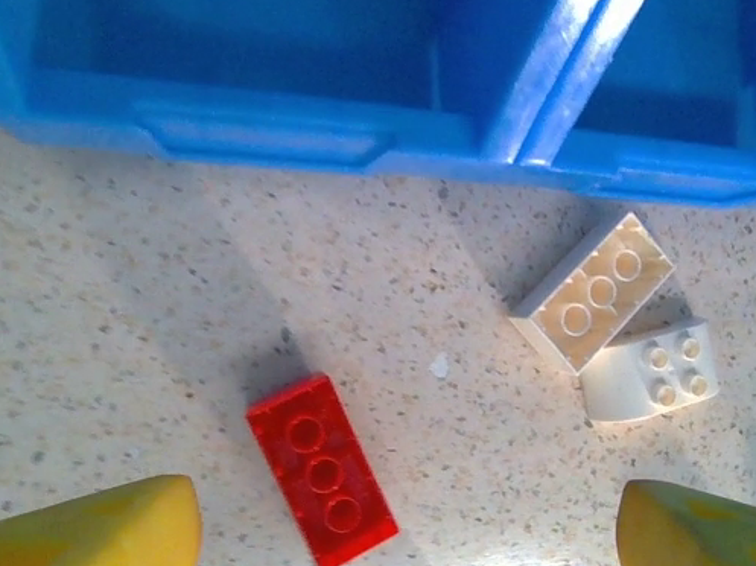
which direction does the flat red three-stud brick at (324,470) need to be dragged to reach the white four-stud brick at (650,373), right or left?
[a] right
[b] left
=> a
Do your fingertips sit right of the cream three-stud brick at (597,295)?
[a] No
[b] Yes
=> a
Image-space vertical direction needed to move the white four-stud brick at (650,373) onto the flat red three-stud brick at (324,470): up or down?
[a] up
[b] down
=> b
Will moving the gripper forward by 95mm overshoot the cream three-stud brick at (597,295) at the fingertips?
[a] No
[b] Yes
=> a
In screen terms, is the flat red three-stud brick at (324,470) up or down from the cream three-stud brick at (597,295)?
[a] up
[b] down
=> b
